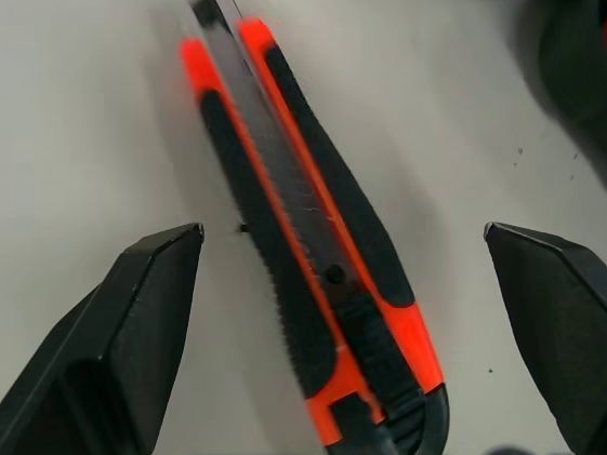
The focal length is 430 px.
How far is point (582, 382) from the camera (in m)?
0.069
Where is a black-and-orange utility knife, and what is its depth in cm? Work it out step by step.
Location: (366, 363)
Endpoints: (257, 245), (369, 204)
Apparent size = √((369 − 257)² + (245 − 204)²) = 119 px
True size ≈ 2.9 cm
Distance = focal length × true size ÷ apparent size = 430 × 2.9 ÷ 119 = 10.5 cm
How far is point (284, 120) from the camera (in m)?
0.111
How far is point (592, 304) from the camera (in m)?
0.067
